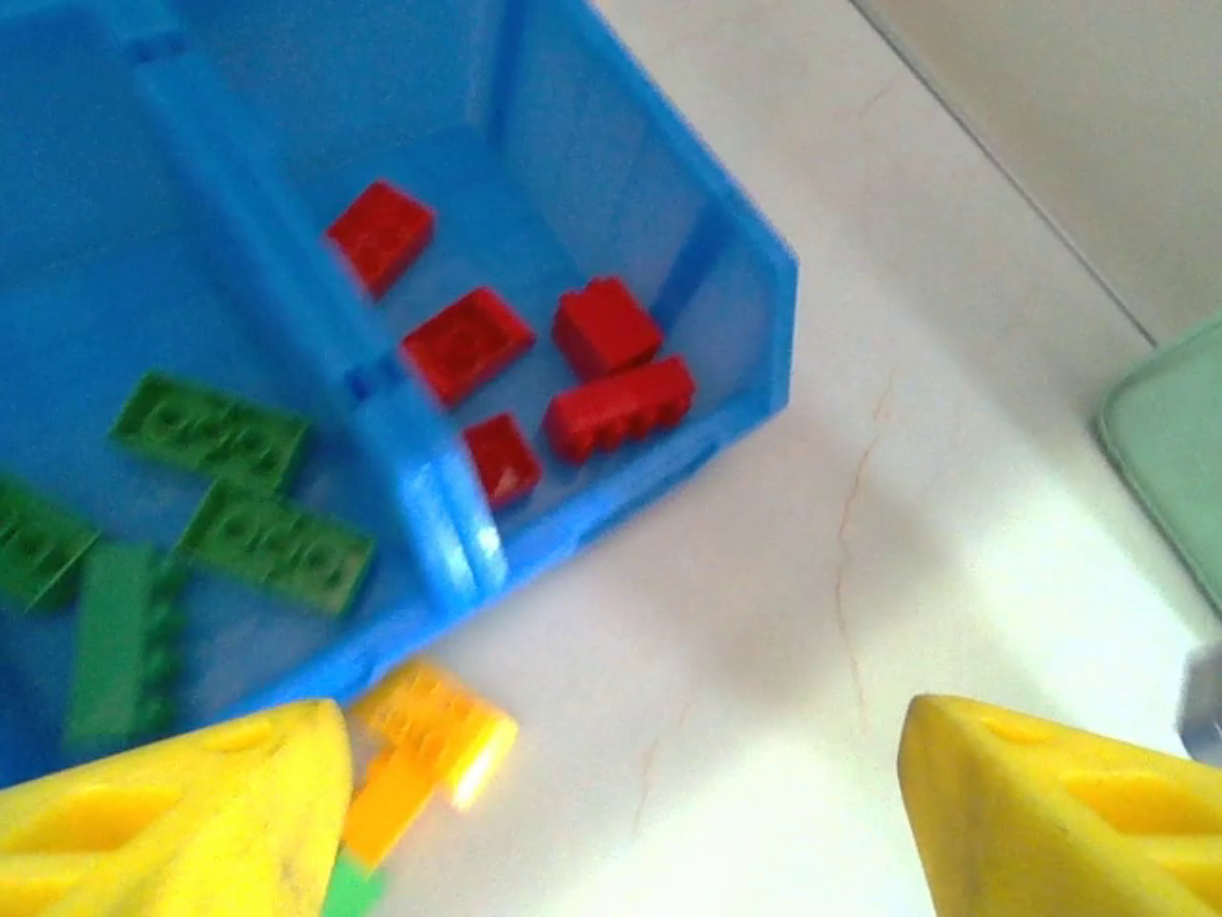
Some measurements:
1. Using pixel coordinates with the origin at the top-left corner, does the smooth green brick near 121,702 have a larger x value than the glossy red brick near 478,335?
no
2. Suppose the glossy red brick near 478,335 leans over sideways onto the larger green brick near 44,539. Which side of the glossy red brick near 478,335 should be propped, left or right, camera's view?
left
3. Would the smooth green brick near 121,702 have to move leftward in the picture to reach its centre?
no
